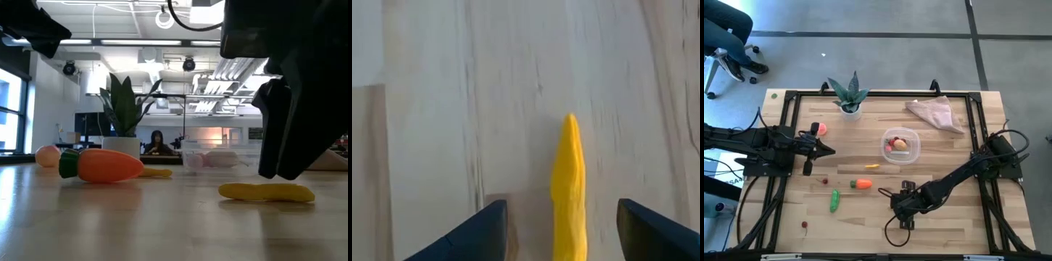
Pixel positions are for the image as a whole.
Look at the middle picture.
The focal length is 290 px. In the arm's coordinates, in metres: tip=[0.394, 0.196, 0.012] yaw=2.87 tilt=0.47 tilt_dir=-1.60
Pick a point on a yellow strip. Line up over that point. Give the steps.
Yellow strip: pixel (569, 201)
Going straight down, the gripper lands at: (565, 210)
Error right in the image ~ 0.001 m
Error up in the image ~ 0.003 m
Image right, in the arm's axes = (cos(yaw), sin(yaw)) = (cos(2.87), sin(2.87)) = (-0.963, 0.268)
Image up, in the arm's axes = (-sin(yaw), cos(yaw)) = (-0.268, -0.963)
Move = error right * image right + error up * image up = 0.001 * (-0.963, 0.268) + 0.003 * (-0.268, -0.963) = (-0.002, -0.003) m
Target = tip + move = (0.394, 0.196) + (-0.002, -0.003) = (0.392, 0.193) m
Length of the move = sqrt((-0.002)**2 + (-0.003)**2) = 0.004 m
Lined up before moving (within 0.02 m)? 0.004 < 0.02, so yes
